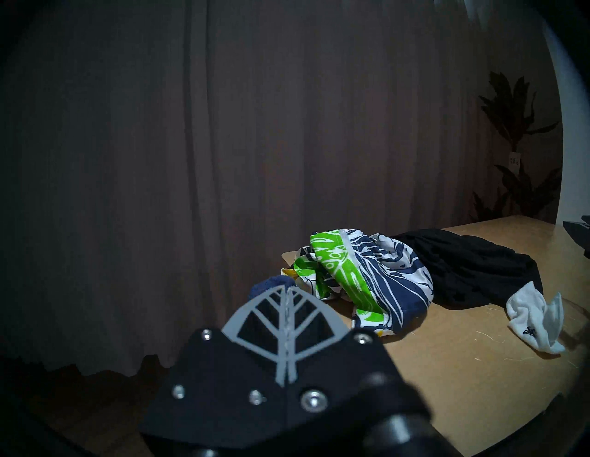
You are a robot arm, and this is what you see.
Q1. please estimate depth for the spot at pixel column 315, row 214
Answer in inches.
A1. Roughly 43.2 inches.

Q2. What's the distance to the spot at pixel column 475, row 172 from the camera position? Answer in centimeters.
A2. That's 138.8 centimeters.

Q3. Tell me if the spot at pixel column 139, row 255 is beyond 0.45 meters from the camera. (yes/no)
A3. yes

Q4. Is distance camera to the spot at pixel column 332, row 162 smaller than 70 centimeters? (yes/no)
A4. no

